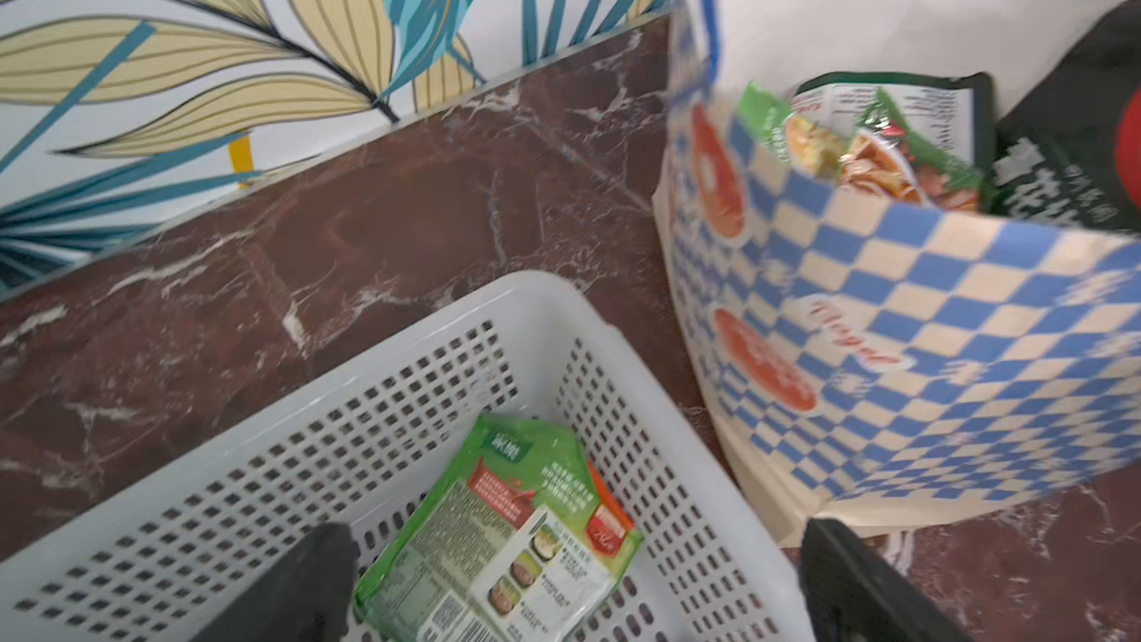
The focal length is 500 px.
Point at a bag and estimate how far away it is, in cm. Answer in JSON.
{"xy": [938, 363], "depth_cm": 14.6}
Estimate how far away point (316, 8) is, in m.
0.444
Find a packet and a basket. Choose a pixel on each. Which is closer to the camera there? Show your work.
Packet: pixel (514, 548), depth ≈ 30.9 cm
Basket: pixel (86, 609), depth ≈ 24.6 cm
Depths: 24.6 < 30.9
Closer to the camera: basket
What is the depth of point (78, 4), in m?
0.355
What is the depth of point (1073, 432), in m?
0.179
